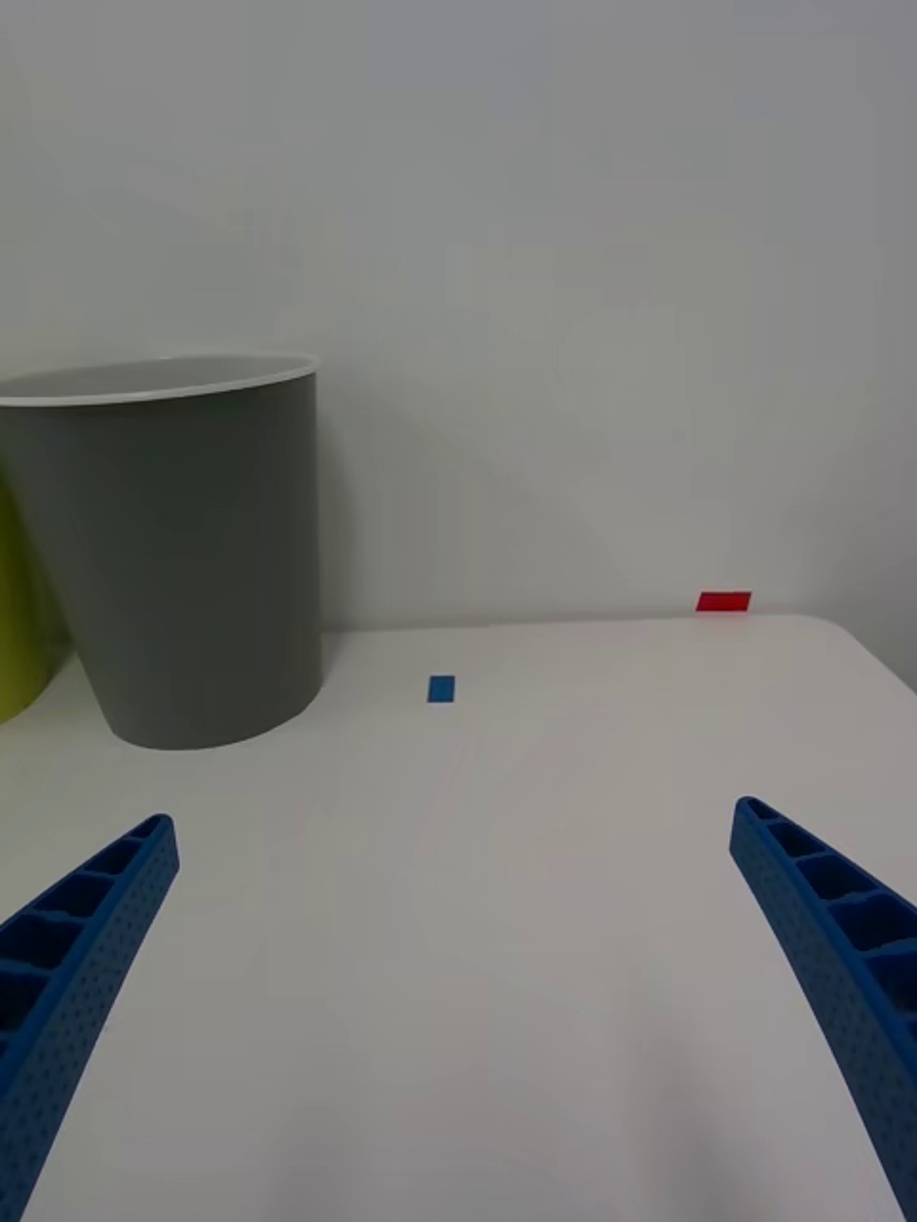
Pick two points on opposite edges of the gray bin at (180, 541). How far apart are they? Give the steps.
Real size ≈ 28.0 cm
Opposite edges: (156, 362), (164, 747)
Size in pixels = √((164 - 156)² + (747 - 362)²) = 385 px
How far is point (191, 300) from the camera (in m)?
0.537
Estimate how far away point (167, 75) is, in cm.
47.8
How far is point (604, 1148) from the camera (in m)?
0.262
